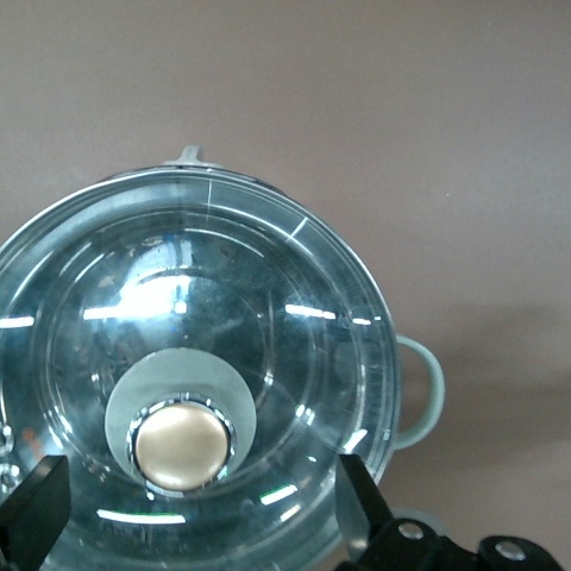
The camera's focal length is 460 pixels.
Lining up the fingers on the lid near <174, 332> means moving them 22 millimetres to the left and 31 millimetres up.
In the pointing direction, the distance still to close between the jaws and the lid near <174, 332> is 94 millimetres.
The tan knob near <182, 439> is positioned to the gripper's left.
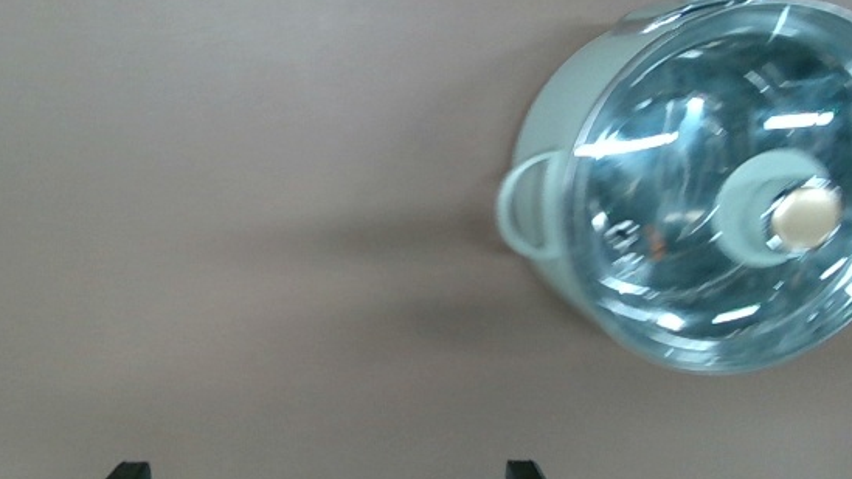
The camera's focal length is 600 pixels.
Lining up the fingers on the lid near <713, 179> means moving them 230 millimetres to the right and 86 millimetres up.
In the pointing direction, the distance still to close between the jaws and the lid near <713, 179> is 226 millimetres.
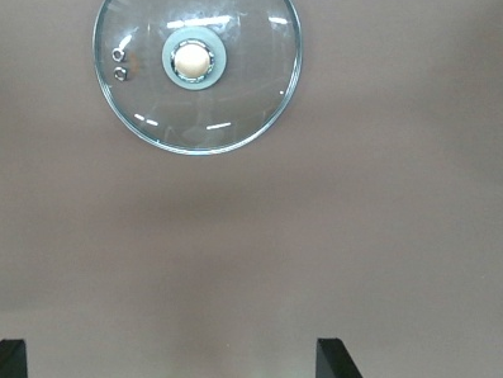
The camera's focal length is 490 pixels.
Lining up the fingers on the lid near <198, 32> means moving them 3 millimetres to the right and 174 millimetres up.
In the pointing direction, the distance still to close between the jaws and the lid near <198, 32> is 399 millimetres.
